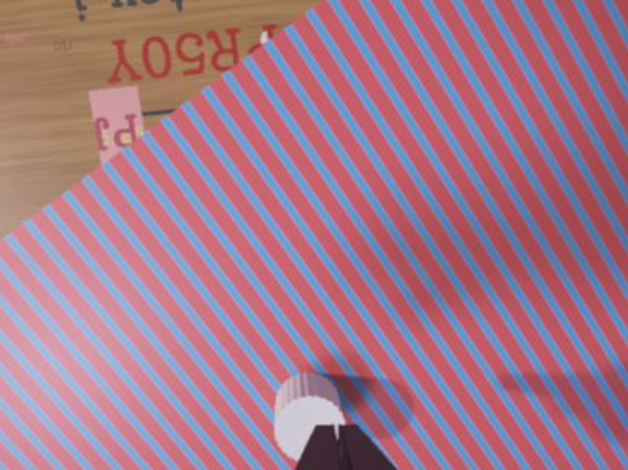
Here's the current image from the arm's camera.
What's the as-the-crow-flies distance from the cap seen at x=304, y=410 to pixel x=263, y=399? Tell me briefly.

Straight line: 2.5 cm.

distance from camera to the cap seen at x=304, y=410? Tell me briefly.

Looks like 14.2 cm.

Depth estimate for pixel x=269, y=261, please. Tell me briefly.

Roughly 15.7 cm.

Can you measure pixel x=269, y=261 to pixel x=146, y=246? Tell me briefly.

About 4.2 cm.

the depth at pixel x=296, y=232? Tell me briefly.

Estimated at 15.7 cm.

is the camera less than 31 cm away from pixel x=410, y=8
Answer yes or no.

yes

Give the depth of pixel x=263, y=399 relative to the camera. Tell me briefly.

I'd say 16.1 cm.

